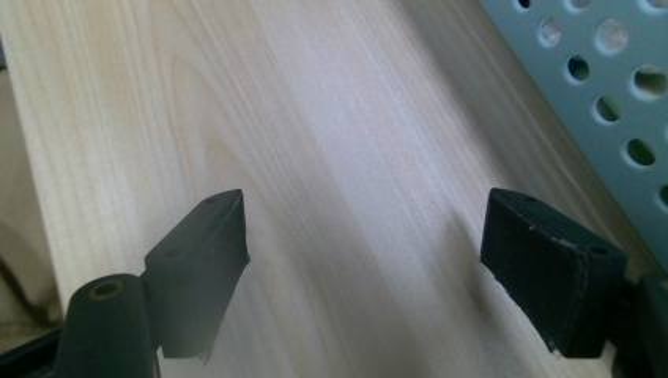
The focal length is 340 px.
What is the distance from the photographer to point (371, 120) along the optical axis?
13.1 cm

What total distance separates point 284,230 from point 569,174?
0.103 m

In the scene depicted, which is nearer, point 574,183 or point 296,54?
point 574,183

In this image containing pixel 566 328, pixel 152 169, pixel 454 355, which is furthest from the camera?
pixel 152 169

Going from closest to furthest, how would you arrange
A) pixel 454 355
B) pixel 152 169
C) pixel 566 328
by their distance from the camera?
pixel 566 328
pixel 454 355
pixel 152 169

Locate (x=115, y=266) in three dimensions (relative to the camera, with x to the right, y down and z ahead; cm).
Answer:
(-8.1, 2.9, 12.6)

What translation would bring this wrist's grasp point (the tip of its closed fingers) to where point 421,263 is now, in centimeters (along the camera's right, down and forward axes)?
(2.1, 1.7, 0.5)

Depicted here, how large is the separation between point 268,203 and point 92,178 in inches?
2.89

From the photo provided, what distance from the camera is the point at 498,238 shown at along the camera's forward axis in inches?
3.40

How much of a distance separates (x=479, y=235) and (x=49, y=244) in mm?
161

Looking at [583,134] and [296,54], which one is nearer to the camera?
[583,134]

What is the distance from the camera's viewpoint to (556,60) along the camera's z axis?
0.110 meters

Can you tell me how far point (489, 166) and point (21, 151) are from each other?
293 millimetres

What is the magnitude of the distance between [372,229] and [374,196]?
1.2cm

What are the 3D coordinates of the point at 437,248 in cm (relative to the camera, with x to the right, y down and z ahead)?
(3.6, 2.0, 11.8)

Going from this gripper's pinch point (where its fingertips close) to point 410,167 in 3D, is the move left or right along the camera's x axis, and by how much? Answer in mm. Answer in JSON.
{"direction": "right", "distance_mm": 19}

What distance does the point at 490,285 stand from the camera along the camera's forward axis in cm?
11.4

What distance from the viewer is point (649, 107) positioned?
0.089 meters

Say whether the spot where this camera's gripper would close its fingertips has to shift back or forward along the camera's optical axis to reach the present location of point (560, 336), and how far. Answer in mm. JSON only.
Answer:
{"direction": "back", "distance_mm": 46}

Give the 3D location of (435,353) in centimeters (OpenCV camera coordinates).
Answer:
(3.3, 5.3, 11.1)

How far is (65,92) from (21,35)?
39 mm

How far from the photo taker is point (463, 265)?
116mm

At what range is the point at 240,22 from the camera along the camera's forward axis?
0.479 ft

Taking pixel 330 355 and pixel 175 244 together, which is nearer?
pixel 175 244

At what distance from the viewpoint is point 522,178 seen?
0.121 metres

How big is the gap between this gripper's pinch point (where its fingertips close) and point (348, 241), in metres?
0.014

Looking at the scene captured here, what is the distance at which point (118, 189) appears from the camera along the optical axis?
0.133 metres
